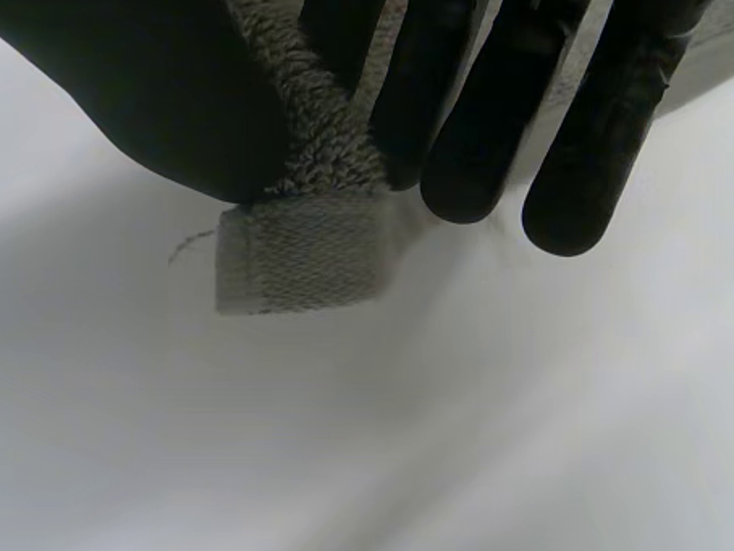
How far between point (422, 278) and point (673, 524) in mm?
135

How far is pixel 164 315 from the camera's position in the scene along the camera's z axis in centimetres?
19.9

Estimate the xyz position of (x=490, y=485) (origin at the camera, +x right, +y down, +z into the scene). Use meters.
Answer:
(0.043, 0.072, 0.224)

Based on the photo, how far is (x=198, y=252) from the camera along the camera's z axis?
20.3 cm

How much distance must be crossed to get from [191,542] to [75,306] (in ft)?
0.260

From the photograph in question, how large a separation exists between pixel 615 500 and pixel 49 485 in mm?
191

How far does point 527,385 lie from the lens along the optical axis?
0.761ft

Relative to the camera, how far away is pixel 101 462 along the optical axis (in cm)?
19.1

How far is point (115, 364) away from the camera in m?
0.195

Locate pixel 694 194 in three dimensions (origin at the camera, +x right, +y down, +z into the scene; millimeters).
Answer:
(138, -34, 266)

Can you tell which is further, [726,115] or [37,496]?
[726,115]

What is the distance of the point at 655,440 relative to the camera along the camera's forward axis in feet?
0.808

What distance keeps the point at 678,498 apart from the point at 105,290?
8.67 inches

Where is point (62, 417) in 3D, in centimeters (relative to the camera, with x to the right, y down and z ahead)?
(-9.0, 4.2, 19.0)

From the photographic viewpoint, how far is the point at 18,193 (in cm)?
19.2

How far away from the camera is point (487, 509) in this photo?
223 millimetres

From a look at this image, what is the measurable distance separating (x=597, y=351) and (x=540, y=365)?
0.085 ft

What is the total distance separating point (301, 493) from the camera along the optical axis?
0.206 metres

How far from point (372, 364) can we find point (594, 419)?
0.089m
